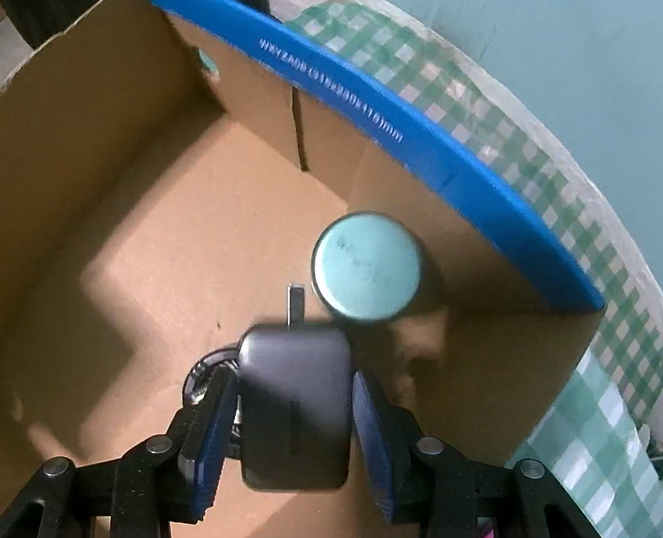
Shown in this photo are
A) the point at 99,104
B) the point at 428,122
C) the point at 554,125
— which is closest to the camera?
the point at 428,122

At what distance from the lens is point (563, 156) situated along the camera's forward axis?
538mm

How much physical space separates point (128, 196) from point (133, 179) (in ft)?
0.04

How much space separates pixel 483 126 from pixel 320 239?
1.923 ft

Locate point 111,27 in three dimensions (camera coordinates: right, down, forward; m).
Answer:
(-0.097, -0.115, 0.111)

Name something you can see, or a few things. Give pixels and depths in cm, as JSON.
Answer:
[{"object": "can", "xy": [367, 266], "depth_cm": 12.7}, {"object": "grey UGREEN adapter", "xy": [295, 406], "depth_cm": 11.9}]

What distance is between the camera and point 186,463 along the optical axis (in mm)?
64

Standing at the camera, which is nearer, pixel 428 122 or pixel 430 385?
pixel 428 122

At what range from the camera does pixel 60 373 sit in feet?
0.57

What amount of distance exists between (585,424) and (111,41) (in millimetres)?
364

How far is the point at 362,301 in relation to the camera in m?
0.12

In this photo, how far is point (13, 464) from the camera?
14.8 centimetres

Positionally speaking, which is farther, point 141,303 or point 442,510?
point 141,303

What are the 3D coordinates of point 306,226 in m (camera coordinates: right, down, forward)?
(-0.013, -0.024, 0.195)

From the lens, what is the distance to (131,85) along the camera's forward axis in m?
0.15

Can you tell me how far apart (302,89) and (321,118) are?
1.5cm

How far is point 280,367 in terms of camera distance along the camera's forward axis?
12.1cm

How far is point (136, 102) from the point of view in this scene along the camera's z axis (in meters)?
0.16
